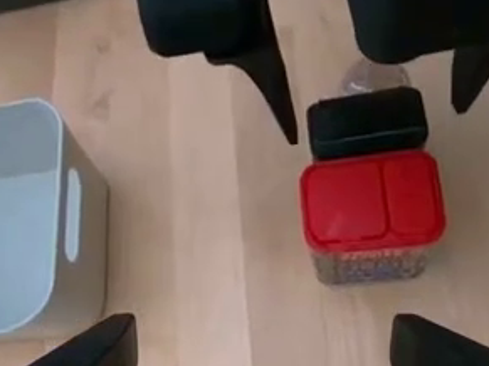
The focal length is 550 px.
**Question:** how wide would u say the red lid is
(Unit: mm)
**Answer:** The breadth of the red lid is about 64mm.

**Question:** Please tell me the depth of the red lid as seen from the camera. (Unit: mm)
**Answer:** By my estimate, the red lid is 259mm from the camera.

